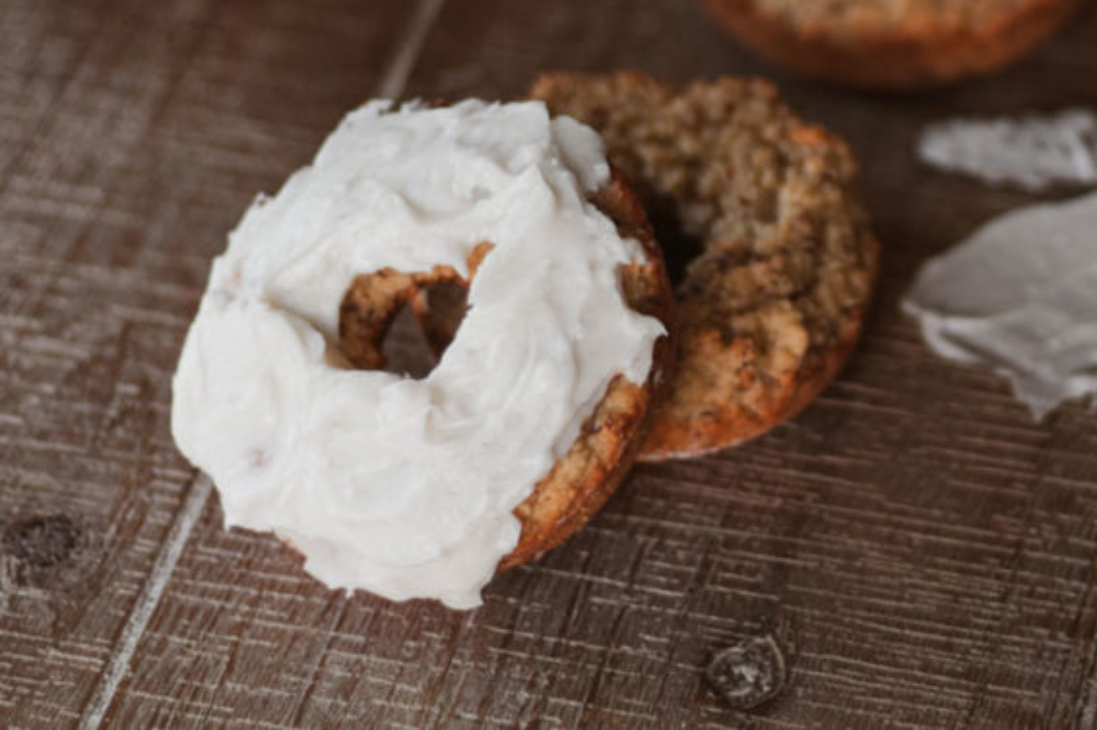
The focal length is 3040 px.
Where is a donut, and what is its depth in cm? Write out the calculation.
Position in the image: (479, 395)
Opposite edges: (272, 531), (601, 146)
Size in the image = √((601 − 272)² + (531 − 146)²) = 506 px
Physical size ≈ 7.8 cm
Depth = focal length × physical size / size in the image = 3040 × 7.8 / 506 = 46.9 cm
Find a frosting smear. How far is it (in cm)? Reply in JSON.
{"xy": [1078, 285], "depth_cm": 52.4}
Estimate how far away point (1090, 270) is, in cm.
52.6
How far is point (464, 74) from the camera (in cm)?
55.7
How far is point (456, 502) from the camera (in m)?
0.46
